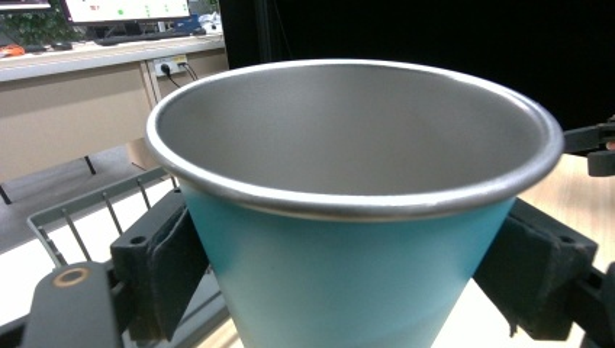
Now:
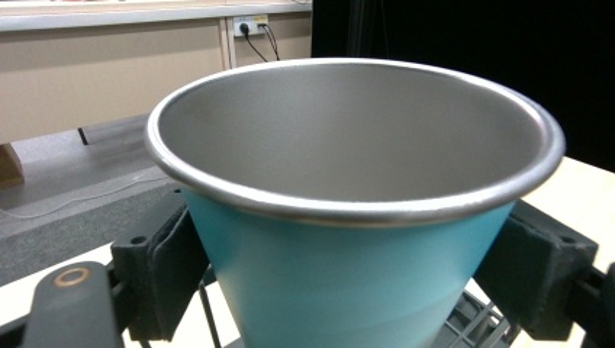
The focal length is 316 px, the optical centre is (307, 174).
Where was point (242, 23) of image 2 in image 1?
[163, 64]
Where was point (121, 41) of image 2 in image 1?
[41, 92]
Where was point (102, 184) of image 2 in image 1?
[35, 239]
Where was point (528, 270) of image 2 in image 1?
on the gripper
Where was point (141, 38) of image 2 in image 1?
[63, 87]
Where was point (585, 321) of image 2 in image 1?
on the gripper
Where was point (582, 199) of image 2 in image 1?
hidden
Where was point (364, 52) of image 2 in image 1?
hidden
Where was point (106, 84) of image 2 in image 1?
[30, 136]
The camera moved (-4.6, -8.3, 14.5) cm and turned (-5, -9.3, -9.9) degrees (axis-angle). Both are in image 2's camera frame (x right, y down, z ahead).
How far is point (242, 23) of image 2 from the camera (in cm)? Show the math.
Match in image 1: (163, 64)
Lens distortion: small
Corrected for the turn = (163, 64) rotated by (5, 9.3, 9.9) degrees = (239, 20)
Parallax in x = 239 − 242 = -3 px, too small to triangulate
Depth by eye ≈ 139.5 cm
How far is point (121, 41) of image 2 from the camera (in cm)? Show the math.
Match in image 1: (41, 92)
Lens distortion: small
Corrected for the turn = (41, 92) rotated by (5, 9.3, 9.9) degrees = (130, 35)
Parallax in x = 130 − 121 = 9 px, too small to triangulate
Depth by eye ≈ 117.9 cm
